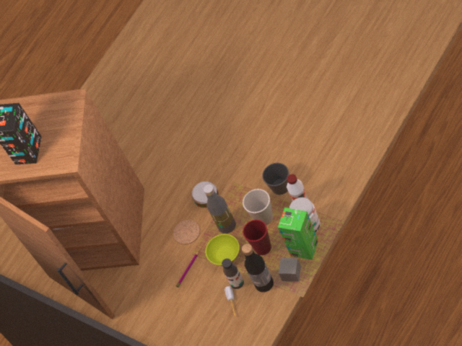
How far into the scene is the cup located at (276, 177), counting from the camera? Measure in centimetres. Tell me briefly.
Close to 404 centimeters.
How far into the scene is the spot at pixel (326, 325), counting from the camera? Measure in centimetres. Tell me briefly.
Close to 472 centimeters.
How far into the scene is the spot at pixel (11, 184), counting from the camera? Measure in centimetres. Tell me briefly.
Close to 375 centimeters.
